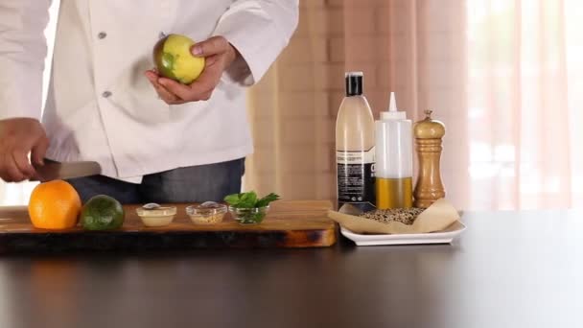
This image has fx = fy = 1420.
Question: How far apart, point to point, are point column 434, row 183 and the yellow squeeze bottle @ column 394, row 158?
Answer: 9 centimetres

Question: What distance is the yellow squeeze bottle from the camera at?
Answer: 251 centimetres

Question: Tell me how far into the scene the white rectangular plate sits, measured from the camera.
Answer: 235 centimetres

Question: Quick one: depth of the wooden pepper grinder?
Answer: 254 centimetres

Question: Report the depth value at the knife.
Answer: 261 centimetres

Question: What depth does the camera see point column 101, row 134 at?
Answer: 282 centimetres

